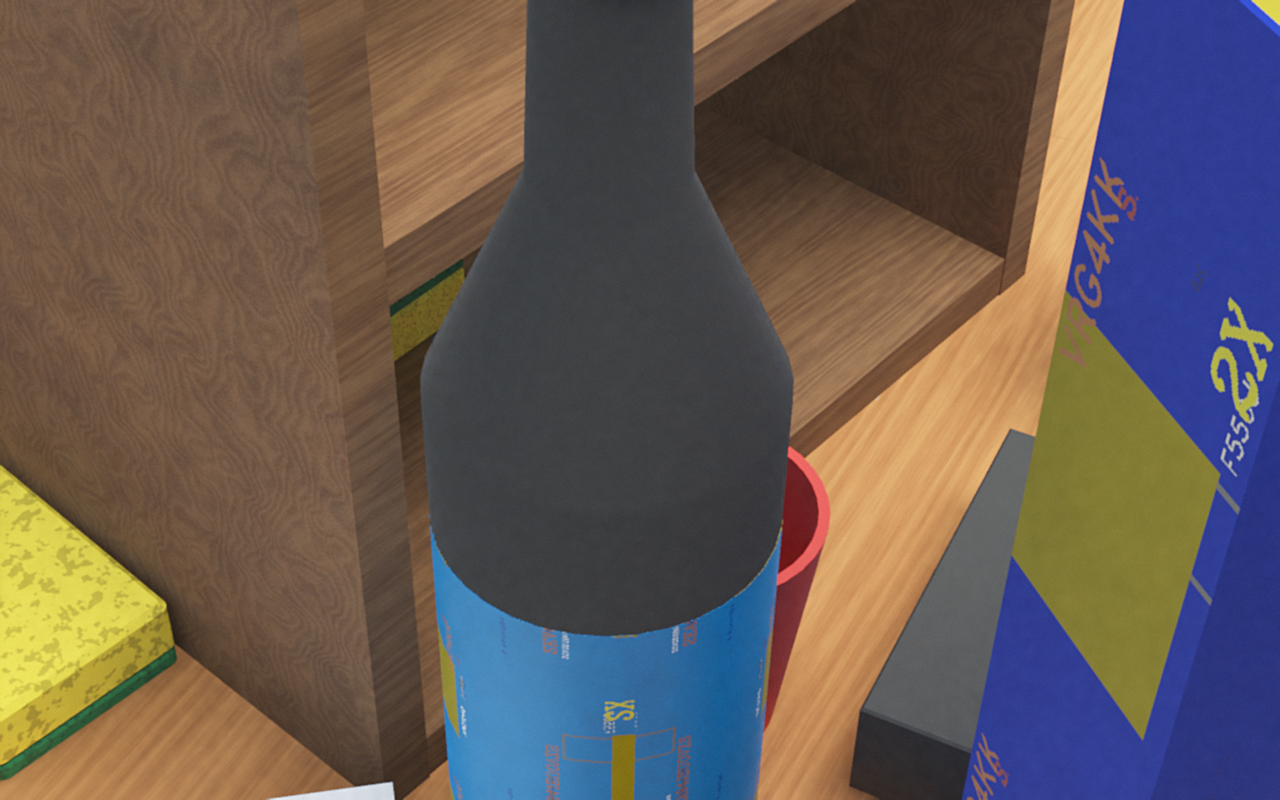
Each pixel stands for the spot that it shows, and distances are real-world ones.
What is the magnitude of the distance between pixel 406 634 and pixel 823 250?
25.8 cm

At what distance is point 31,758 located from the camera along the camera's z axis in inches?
22.49

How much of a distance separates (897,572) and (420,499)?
0.487ft

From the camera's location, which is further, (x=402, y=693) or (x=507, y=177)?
(x=402, y=693)

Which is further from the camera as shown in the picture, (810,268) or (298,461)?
(810,268)

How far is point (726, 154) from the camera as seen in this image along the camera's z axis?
0.764m

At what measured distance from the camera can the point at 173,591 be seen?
1.922ft

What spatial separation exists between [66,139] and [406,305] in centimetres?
19.2

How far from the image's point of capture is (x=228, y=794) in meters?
0.567

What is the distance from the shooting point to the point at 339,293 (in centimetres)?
44.1

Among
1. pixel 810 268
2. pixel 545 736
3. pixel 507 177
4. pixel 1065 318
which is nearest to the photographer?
pixel 1065 318

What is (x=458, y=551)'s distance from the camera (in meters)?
0.419

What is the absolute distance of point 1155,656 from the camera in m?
0.358

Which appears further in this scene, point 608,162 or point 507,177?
point 507,177

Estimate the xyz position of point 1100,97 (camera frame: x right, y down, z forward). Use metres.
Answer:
(0.185, -0.121, 0.824)

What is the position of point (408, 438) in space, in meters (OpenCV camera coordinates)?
(-0.073, 0.012, 0.649)

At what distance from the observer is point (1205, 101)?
0.304 m

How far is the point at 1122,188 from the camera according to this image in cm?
33.2

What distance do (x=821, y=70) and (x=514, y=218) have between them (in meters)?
0.371

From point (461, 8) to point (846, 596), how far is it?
0.719ft

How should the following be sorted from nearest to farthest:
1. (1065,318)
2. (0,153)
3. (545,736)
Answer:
1. (1065,318)
2. (545,736)
3. (0,153)

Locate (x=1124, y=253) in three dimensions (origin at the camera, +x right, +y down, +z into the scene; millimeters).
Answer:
(79, -24, 336)

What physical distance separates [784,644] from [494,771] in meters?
0.118
